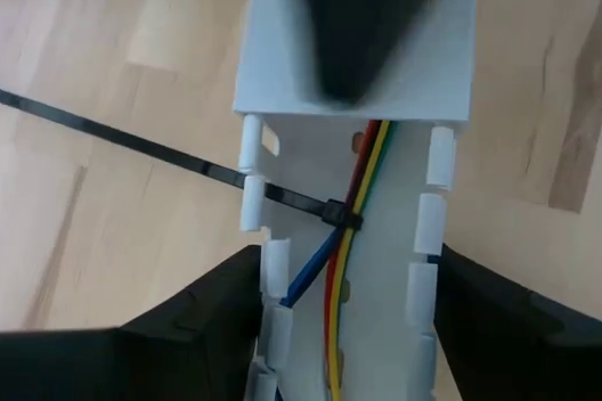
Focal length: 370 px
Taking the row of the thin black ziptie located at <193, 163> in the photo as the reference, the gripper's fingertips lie below it.
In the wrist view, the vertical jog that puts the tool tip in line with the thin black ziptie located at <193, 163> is 0.8 inches up.
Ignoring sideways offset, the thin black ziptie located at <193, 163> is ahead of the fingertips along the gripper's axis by 1.5 inches.
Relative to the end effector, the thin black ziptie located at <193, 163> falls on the left.
